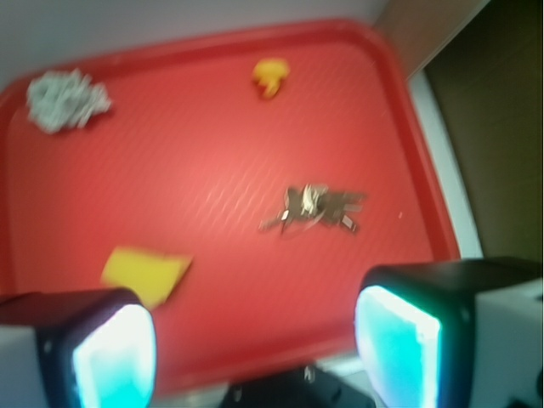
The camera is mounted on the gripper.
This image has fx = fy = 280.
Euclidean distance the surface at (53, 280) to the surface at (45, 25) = 21 cm
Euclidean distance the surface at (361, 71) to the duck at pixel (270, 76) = 10 cm
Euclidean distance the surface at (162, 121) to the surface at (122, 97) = 5 cm
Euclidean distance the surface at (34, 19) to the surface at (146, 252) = 21 cm
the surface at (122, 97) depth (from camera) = 25 cm
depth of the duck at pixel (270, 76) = 26 cm
